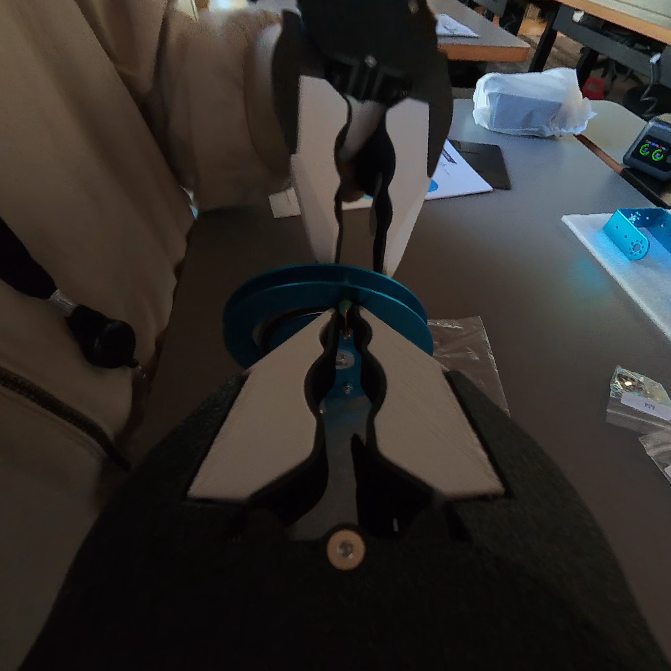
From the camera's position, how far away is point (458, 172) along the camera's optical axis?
1.467 ft

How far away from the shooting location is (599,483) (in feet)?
0.665

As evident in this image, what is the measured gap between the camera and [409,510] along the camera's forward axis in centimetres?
6.9

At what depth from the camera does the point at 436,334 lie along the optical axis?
27.7cm

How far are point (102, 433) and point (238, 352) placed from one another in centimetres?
11.2

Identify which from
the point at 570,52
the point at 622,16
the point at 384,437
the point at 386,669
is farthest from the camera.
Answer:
the point at 570,52

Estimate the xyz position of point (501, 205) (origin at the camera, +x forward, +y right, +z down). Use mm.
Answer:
(401, 210, -163)

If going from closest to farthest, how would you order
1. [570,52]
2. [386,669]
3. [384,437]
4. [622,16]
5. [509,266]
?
1. [386,669]
2. [384,437]
3. [509,266]
4. [622,16]
5. [570,52]

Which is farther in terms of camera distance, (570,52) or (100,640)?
(570,52)

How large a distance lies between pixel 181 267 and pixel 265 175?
0.120 metres

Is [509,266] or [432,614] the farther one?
[509,266]

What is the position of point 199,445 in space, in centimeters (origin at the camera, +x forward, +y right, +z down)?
(7.4, -3.0, 2.5)

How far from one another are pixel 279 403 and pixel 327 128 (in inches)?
5.52

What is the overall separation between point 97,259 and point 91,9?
0.187m

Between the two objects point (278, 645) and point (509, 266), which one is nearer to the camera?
point (278, 645)

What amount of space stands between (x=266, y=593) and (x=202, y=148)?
1.118 ft

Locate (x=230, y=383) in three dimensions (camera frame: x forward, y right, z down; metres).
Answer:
(0.092, -0.029, 0.014)

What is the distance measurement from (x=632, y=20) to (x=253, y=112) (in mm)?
1810

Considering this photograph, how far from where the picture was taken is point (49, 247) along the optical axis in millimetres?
193

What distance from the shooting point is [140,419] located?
241 millimetres

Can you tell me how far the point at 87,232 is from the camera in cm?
21.8

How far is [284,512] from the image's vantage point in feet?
0.230

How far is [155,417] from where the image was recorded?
0.232 m
